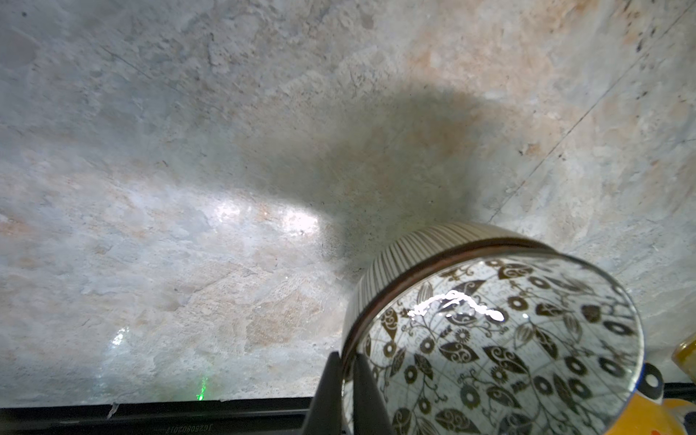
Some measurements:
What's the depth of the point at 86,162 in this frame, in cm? 10.8
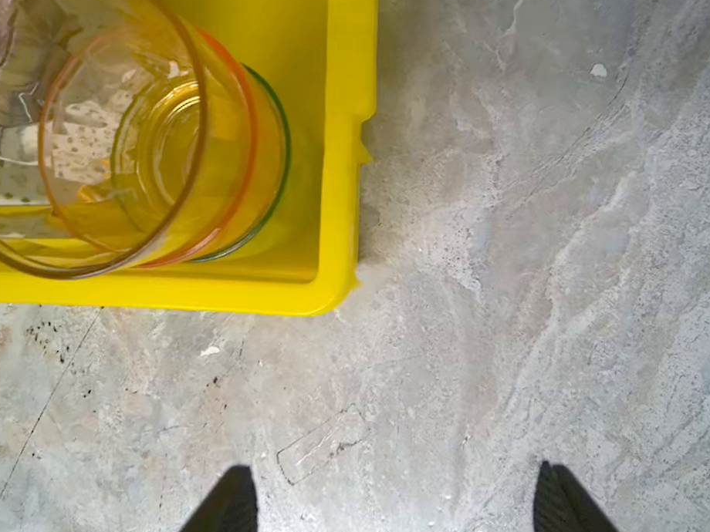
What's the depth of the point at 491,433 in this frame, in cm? 29.0
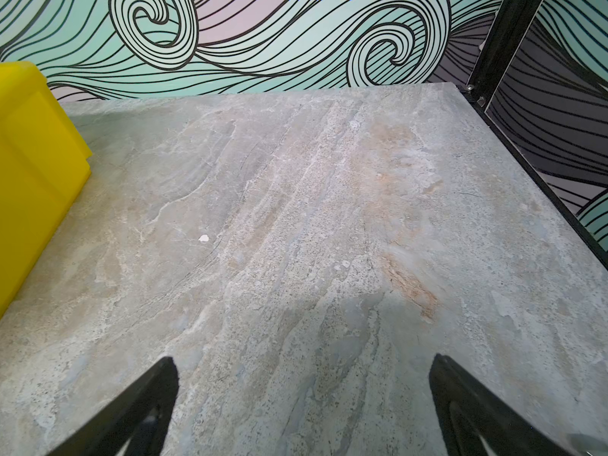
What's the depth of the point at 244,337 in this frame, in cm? 17.3
